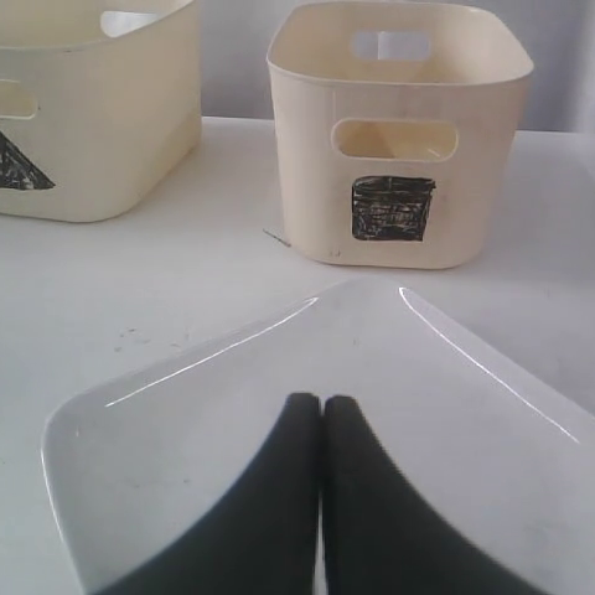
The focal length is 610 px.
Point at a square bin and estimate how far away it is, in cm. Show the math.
Location: (311, 186)
Endpoints: (275, 128), (512, 140)
Span in pixels = √((512 − 275)² + (140 − 128)²) = 237 px
Actual span ≈ 15.2 cm
Depth = focal length × actual span / span in pixels = 610 × 15.2 / 237 = 39.1 cm
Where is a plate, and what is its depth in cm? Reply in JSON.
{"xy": [175, 423], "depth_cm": 33.9}
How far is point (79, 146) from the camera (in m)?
0.466
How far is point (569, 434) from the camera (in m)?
0.331
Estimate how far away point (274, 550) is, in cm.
6.6
